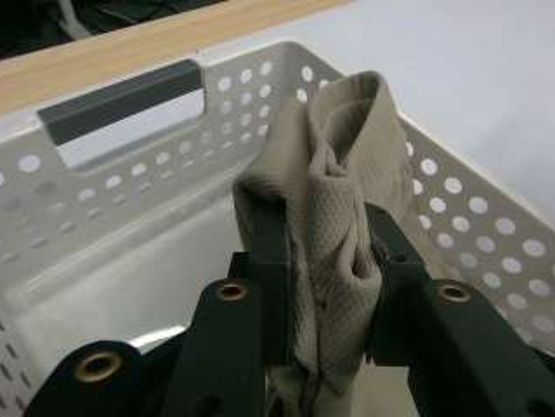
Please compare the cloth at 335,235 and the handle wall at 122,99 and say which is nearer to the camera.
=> The closer one is the cloth.
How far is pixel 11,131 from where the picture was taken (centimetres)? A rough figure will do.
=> Maybe 16cm.
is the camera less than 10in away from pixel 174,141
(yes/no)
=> yes
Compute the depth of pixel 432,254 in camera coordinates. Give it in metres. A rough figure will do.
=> That's 0.21m.
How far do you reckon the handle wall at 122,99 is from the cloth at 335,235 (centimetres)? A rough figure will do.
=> approx 14cm
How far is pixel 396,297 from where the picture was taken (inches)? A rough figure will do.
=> 3in, roughly.
